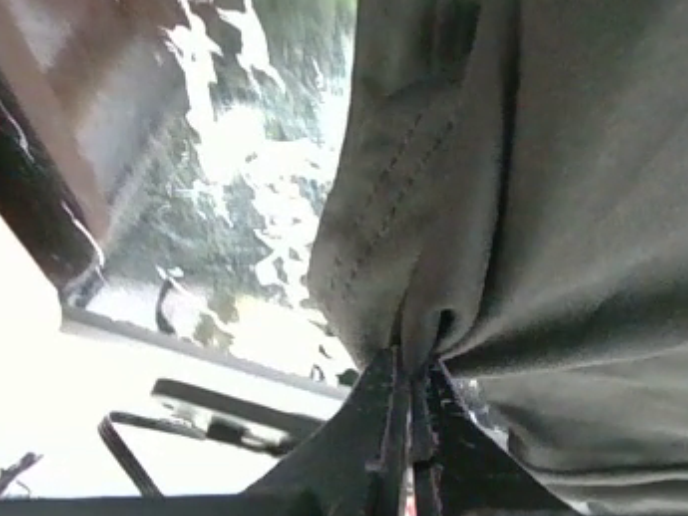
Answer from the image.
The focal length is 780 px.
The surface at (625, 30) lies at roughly 0.131m from the camera.
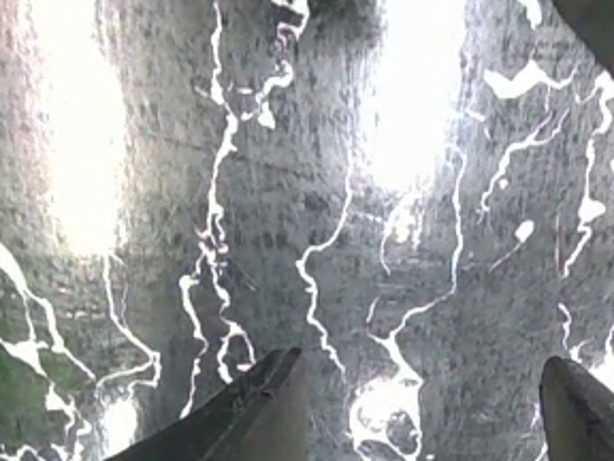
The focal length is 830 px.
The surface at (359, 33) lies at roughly 0.210m from the camera.
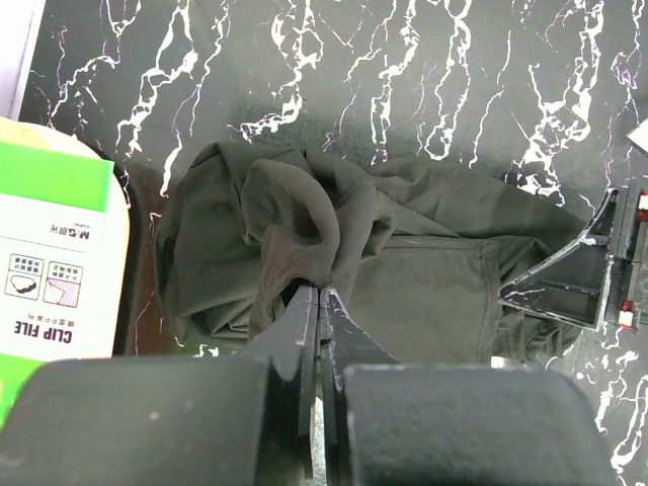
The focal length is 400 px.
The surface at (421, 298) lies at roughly 0.360m from the camera.
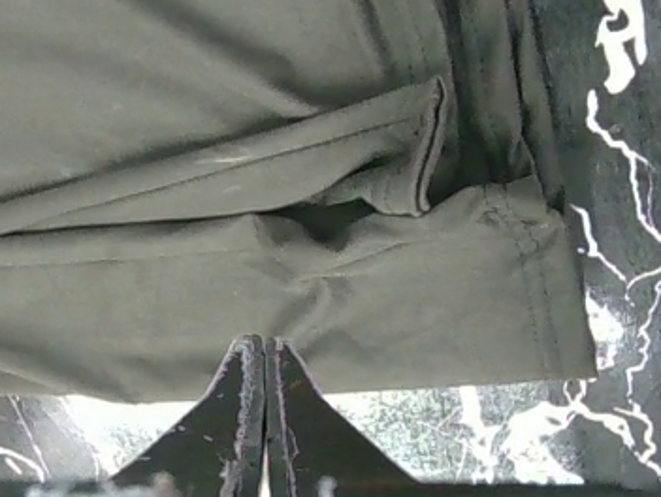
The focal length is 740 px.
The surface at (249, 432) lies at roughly 0.095m from the camera.
